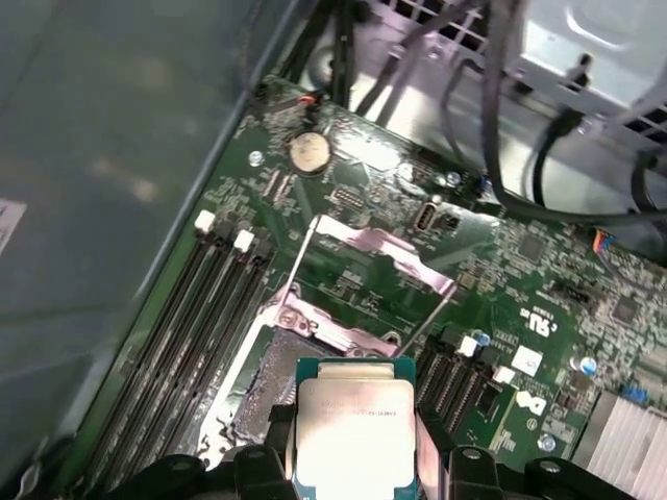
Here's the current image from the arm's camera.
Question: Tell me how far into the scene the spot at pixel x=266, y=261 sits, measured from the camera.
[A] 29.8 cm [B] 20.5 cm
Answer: B

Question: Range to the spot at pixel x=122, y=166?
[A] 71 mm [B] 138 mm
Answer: B

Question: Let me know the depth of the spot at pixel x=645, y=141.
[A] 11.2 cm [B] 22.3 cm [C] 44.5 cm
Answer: B

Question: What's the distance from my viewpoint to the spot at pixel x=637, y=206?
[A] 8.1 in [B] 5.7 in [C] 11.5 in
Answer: A

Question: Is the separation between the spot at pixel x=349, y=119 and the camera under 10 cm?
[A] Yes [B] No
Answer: B

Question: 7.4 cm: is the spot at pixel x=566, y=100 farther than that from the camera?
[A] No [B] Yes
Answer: B

